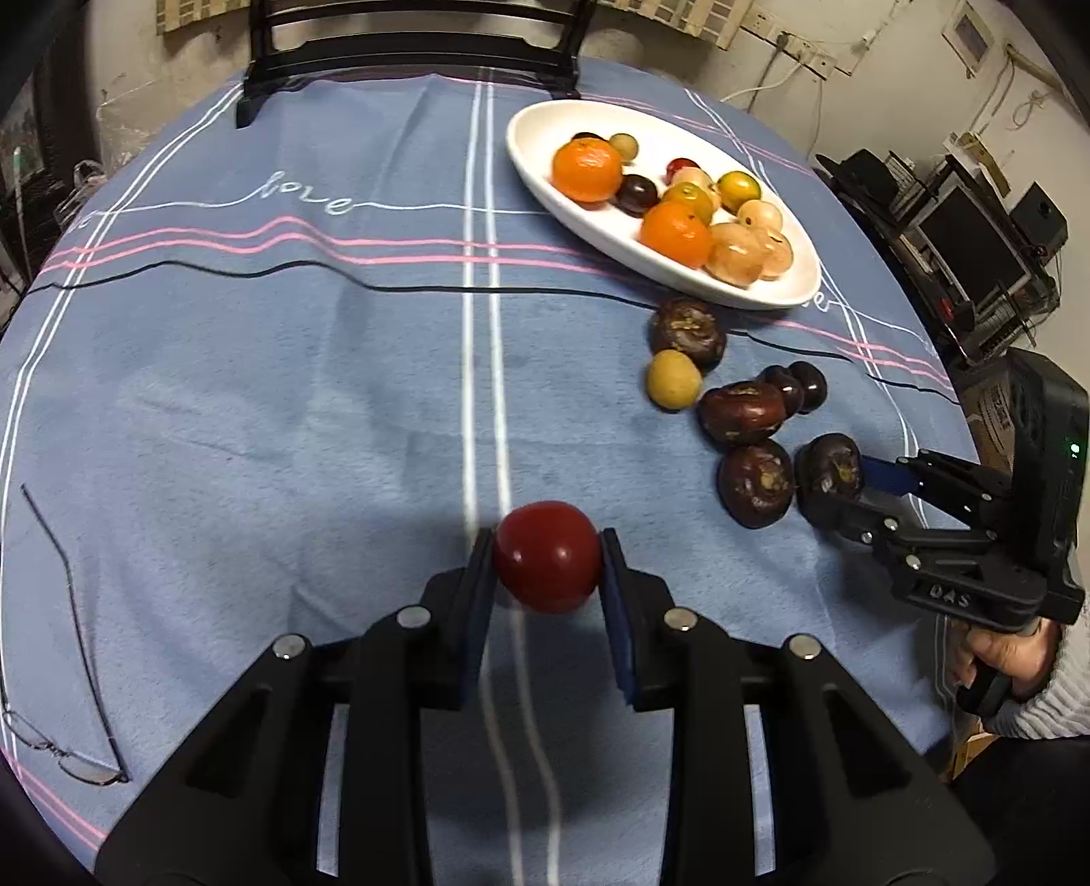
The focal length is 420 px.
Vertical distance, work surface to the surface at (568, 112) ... 0.032 meters
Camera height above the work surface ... 0.152 meters
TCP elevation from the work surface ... 0.024 meters
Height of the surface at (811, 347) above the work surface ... 0.016 meters
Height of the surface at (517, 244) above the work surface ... 0.000 meters
